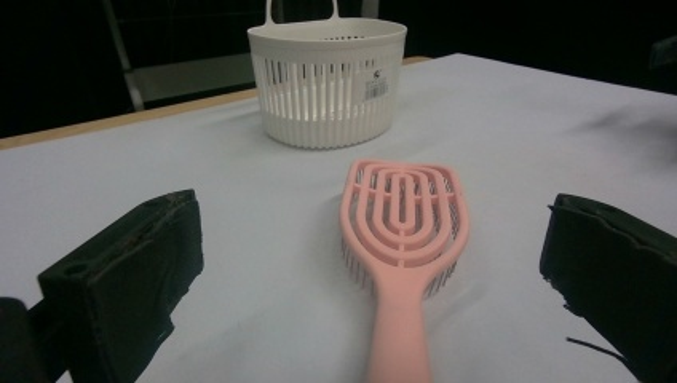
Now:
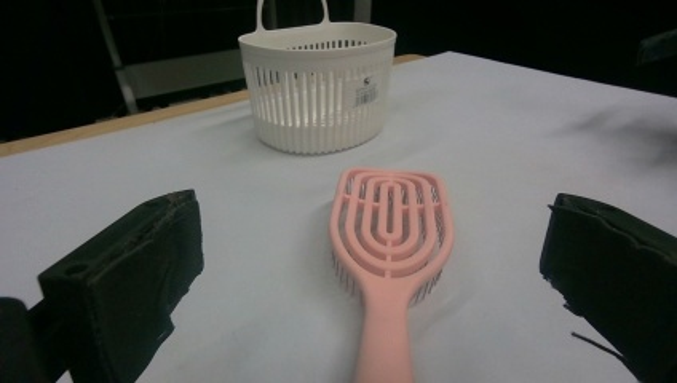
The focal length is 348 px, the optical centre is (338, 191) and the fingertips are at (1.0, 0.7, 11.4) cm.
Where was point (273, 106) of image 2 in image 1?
[282, 99]
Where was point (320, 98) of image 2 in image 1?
[329, 90]
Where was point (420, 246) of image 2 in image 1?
[434, 236]
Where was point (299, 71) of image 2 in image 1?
[308, 62]
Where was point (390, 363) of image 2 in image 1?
[405, 354]
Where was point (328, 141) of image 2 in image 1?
[336, 135]
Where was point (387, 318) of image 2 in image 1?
[401, 308]
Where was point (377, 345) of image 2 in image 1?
[392, 335]
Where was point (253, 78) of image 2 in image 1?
[261, 71]
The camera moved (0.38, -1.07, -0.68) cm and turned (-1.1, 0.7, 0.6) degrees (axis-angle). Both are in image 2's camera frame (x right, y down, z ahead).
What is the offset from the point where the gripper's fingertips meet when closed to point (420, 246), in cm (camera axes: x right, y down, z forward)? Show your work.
In image 1: (434, 236)
Lens distortion: small
Corrected for the turn = (434, 236) rotated by (1.1, -0.7, -0.6) degrees = (430, 228)
Shift in y = 228 - 246 = -18 px
Pixels from centre = 228 - 191 = 37 px
Depth = (focal length × move down - pixels from centre × move ahead) / shift = (348 × (-1.07) - 37 × (-0.68)) / (-18) = (-372.36 - (-25.16)) / (-18) = -347.2 / (-18) = 19.3 cm
Right of the camera = (x - centre x) × depth / focal length = (420 - 338) × 19.3 / 348 = 4.5 cm
Down from the camera = (y - centre y) × depth / focal length = (246 - 191) × 19.3 / 348 = 3.1 cm
From the fingertips = (right, down, depth) - fingertips = (4.5, 3.1, 19.3) - (1.0, 0.7, 11.4) = (3.5, 2.4, 7.9) cm
Would the fingertips close on that exact spot? no
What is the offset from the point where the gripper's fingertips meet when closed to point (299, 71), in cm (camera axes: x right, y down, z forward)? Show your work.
In image 1: (308, 62)
Lens distortion: small
Corrected for the turn = (308, 62) rotated by (1.1, -0.7, -0.6) degrees = (302, 55)
Shift in y = 55 - 71 = -16 px
Pixels from centre = 55 - 191 = -136 px
Depth = (focal length × move down - pixels from centre × move ahead) / shift = (348 × (-1.07) - (-136) × (-0.68)) / (-16) = (-372.36 - 92.48) / (-16) = -464.84 / (-16) = 29.1 cm
Right of the camera = (x - centre x) × depth / focal length = (299 - 338) × 29.1 / 348 = -3.3 cm
Down from the camera = (y - centre y) × depth / focal length = (71 - 191) × 29.1 / 348 = -10.0 cm
From the fingertips = (right, down, depth) - fingertips = (-3.3, -10.0, 29.1) - (1.0, 0.7, 11.4) = (-4.3, -10.7, 17.7) cm
Would the fingertips close on that exact spot? no
